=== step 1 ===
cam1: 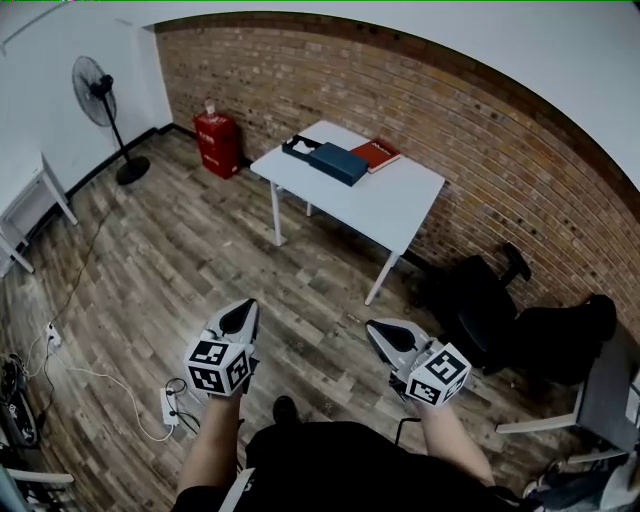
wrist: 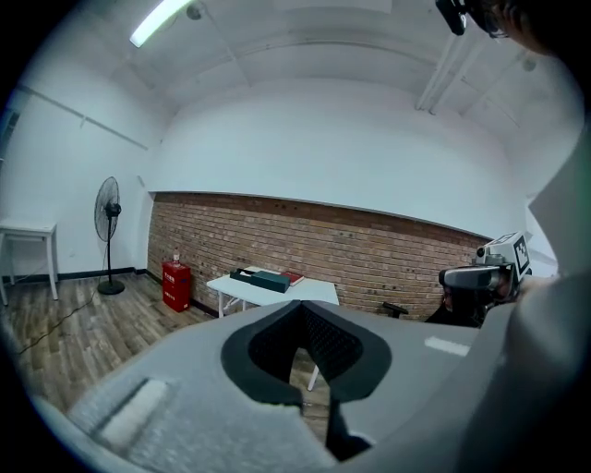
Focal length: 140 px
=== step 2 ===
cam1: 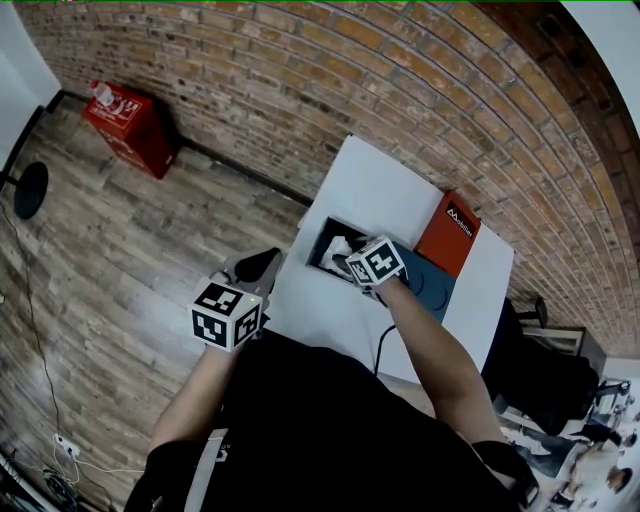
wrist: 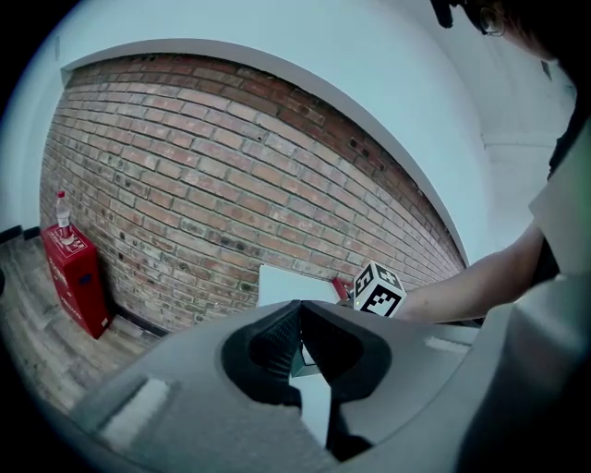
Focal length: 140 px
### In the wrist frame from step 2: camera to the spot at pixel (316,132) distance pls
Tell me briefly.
0.47 meters, roughly.

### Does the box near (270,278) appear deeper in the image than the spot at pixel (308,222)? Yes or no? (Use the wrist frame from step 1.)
No.

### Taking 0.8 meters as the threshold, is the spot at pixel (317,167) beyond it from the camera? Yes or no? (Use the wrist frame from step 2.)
No.

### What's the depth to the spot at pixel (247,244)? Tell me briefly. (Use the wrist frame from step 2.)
0.53 meters from the camera.

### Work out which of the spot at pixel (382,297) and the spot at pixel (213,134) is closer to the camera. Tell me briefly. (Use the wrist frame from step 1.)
Closer: the spot at pixel (382,297)

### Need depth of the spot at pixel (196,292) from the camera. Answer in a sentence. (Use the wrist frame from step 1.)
It's 1.47 meters away.

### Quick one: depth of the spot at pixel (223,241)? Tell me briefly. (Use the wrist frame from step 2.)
Estimated at 0.51 meters.

